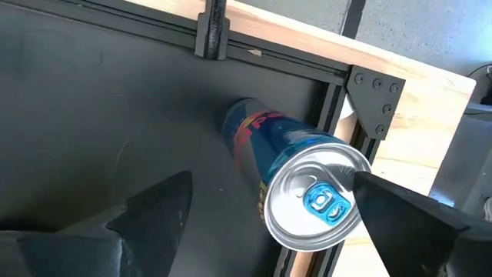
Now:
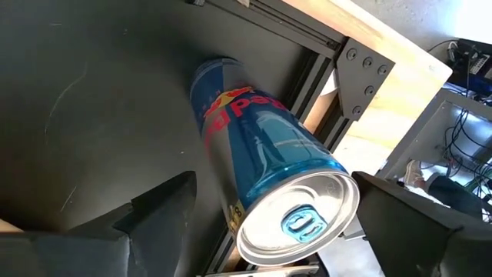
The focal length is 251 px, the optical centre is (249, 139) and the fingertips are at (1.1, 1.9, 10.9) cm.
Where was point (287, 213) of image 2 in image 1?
[307, 189]
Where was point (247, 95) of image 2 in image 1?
[264, 114]
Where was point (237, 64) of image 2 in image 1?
[257, 100]
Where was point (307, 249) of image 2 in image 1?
[338, 236]
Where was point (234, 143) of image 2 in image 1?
[255, 144]
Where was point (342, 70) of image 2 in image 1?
[354, 94]
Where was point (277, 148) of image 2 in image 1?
[287, 137]
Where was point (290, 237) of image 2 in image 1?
[316, 218]
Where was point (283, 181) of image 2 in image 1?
[292, 155]
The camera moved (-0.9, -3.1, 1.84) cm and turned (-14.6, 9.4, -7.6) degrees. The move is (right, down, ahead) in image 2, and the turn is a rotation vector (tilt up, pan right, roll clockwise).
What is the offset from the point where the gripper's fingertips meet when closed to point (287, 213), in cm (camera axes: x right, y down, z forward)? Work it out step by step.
Match in image 1: (307, 189)
Lens distortion: small
Without the rotation = (307, 189) rotated by (14.6, -9.4, 7.6) degrees = (261, 128)
Parallax in y = 128 - 213 = -85 px
Pixels from centre = 128 - 139 = -11 px
Depth = (focal length × move down - pixels from centre × move ahead) / parallax = (251 × (-3.1) - (-11) × 1.84) / (-85) = (-778.1 - (-20.24)) / (-85) = -757.86 / (-85) = 8.9 cm
Right of the camera = (x - centre x) × depth / focal length = (287 - 249) × 8.9 / 251 = 1.3 cm
Down from the camera = (y - centre y) × depth / focal length = (213 - 139) × 8.9 / 251 = 2.6 cm
From the fingertips = (right, down, depth) - fingertips = (1.3, 2.6, 8.9) - (1.1, 1.9, 10.9) = (0.2, 0.7, -2.0) cm
Between the fingers? yes
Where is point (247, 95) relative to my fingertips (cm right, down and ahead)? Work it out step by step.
Match in image 1: (264, 114)
Lens distortion: small
Without the rotation = (264, 114) rotated by (14.6, -9.4, 7.6) degrees = (230, 46)
Parallax in y = 46 - 95 = -49 px
Pixels from centre = 46 - 139 = -93 px
Depth = (focal length × move down - pixels from centre × move ahead) / parallax = (251 × (-3.1) - (-93) × 1.84) / (-49) = (-778.1 - (-171.12)) / (-49) = -606.98 / (-49) = 12.4 cm
Right of the camera = (x - centre x) × depth / focal length = (247 - 249) × 12.4 / 251 = -0.1 cm
Down from the camera = (y - centre y) × depth / focal length = (95 - 139) × 12.4 / 251 = -2.2 cm
From the fingertips = (right, down, depth) - fingertips = (-0.1, -2.2, 12.4) - (1.1, 1.9, 10.9) = (-1.2, -4.1, 1.5) cm
Between the fingers? no
